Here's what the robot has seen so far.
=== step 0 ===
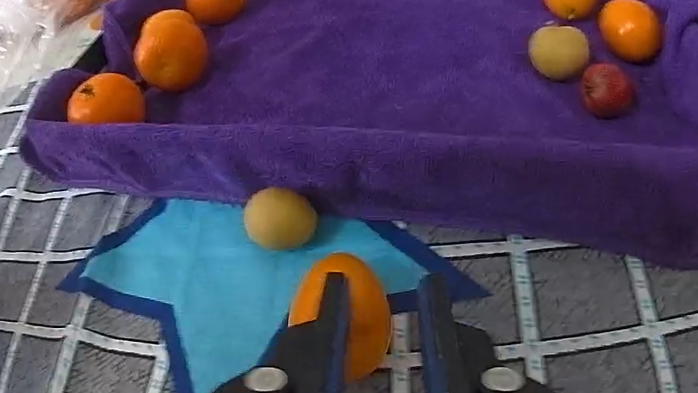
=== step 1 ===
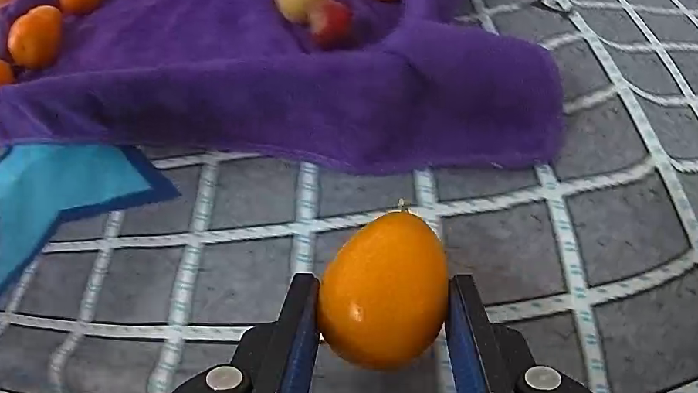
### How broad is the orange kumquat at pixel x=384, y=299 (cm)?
3.0

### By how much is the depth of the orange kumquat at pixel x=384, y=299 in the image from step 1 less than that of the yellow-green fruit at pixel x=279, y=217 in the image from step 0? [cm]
6.1

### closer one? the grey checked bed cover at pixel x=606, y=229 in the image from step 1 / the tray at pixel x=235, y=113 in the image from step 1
grey checked bed cover

